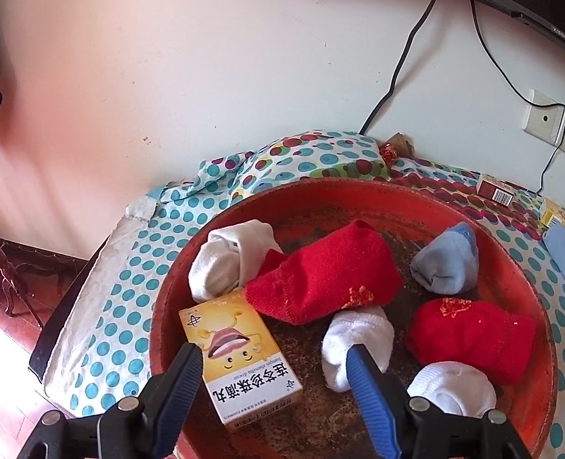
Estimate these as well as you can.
From the viewpoint of this shot, is the spot at (x=236, y=104) under 20 centimeters away?
[A] Yes
[B] No
-> B
Tell me which of the spot at (x=477, y=196) and the yellow medicine box at (x=238, y=359) sits nearer to the lens.
[A] the yellow medicine box at (x=238, y=359)
[B] the spot at (x=477, y=196)
-> A
Is the spot at (x=350, y=68) set back farther from the camera than the spot at (x=423, y=258)?
[A] No
[B] Yes
-> B
What's the depth of the spot at (x=359, y=377) in this frame?
[A] 17.6 centimeters
[B] 34.1 centimeters
[C] 9.1 centimeters
-> C
I want to know how far the spot at (x=63, y=202) is from the camera.
[A] 76.7 centimeters
[B] 38.9 centimeters
-> A
the spot at (x=502, y=338) further than 30 centimeters from cam
[A] No
[B] Yes
-> A
How far is the spot at (x=350, y=68) away from the yellow medicine box at (x=238, y=359)?
[A] 25.1 centimeters
[B] 43.6 centimeters
-> B
